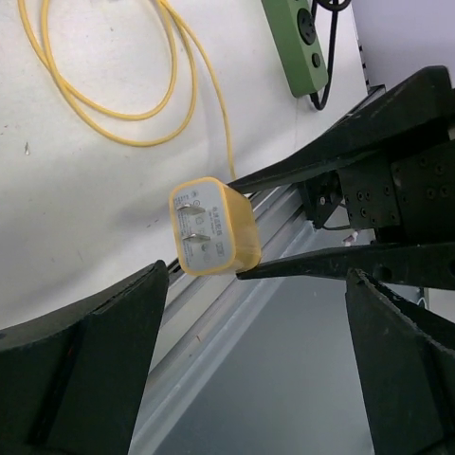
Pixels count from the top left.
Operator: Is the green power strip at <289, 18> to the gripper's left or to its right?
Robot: The lateral correction needed for the green power strip at <289, 18> is to the right.
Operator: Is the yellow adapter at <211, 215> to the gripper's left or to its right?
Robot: The lateral correction needed for the yellow adapter at <211, 215> is to the left.
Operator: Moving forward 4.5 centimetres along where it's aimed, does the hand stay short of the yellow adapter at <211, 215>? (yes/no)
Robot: No
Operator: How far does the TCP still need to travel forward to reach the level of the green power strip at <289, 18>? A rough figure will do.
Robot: To be level with the green power strip at <289, 18>, the gripper must still advance 0.32 metres.
